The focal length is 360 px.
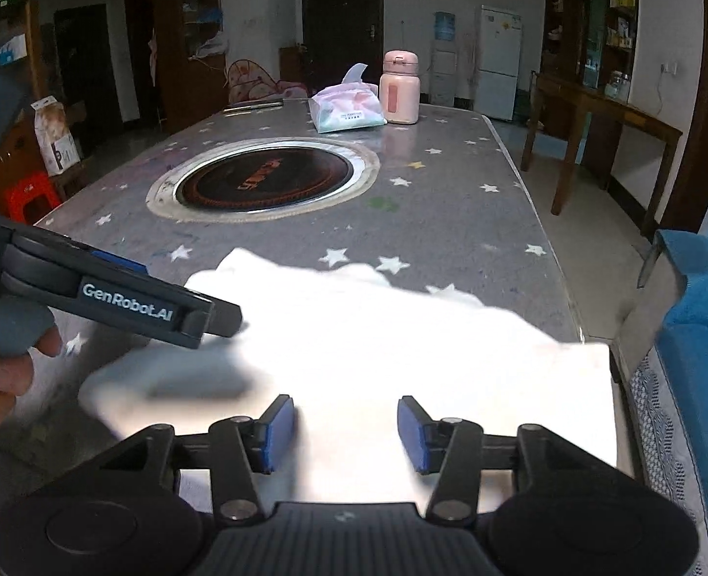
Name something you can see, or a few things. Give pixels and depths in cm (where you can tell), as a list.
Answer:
- white garment (394, 349): 19.4 cm
- white carton (54, 134)
- red stool (30, 200)

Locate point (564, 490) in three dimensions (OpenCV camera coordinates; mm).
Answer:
(41, 38, 53)

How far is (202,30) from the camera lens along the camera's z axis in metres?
2.992

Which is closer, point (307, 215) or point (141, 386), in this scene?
point (141, 386)

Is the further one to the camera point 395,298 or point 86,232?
point 86,232

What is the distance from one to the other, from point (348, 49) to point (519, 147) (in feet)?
8.503

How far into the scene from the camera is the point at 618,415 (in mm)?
869

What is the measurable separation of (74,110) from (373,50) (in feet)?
12.328

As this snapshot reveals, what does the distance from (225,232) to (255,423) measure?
274mm

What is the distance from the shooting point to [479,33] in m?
3.253

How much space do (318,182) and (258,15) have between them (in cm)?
414.3

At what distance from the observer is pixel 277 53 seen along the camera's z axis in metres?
3.599

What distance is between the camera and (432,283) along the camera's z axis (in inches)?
10.79

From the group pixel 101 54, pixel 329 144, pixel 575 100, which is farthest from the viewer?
pixel 101 54

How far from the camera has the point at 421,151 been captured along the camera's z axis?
534 millimetres

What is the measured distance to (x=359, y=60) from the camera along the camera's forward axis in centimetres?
406.8

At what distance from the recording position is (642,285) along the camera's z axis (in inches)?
34.64

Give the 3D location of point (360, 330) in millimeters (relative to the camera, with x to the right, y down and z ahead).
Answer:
(4, 24, 203)
